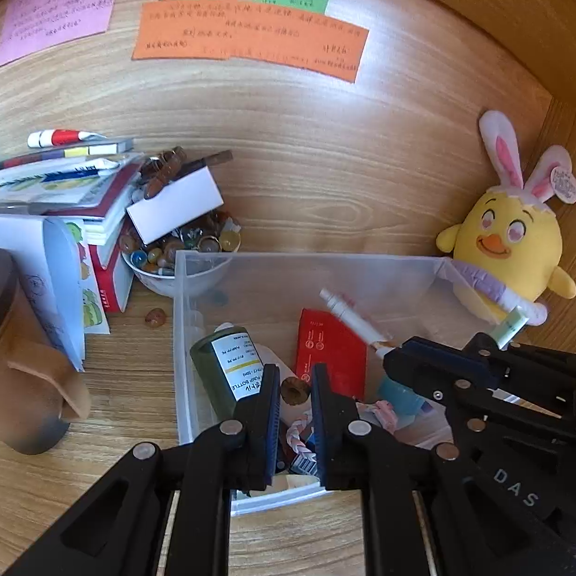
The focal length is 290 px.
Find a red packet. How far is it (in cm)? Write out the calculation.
Location: (326, 341)
Edges: (297, 350), (366, 357)
Size in the image = √((366 - 297)² + (357 - 350)²) = 69 px
Real size ≈ 5.5 cm
Depth = focal length · real size / size in the image = 290 · 5.5 / 69 = 23.1 cm
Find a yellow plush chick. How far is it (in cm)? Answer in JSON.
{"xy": [507, 246], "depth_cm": 26.1}
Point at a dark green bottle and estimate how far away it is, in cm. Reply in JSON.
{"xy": [225, 358], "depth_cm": 16.0}
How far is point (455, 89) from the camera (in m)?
0.22
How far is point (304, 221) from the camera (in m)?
0.32
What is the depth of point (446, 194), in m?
0.33
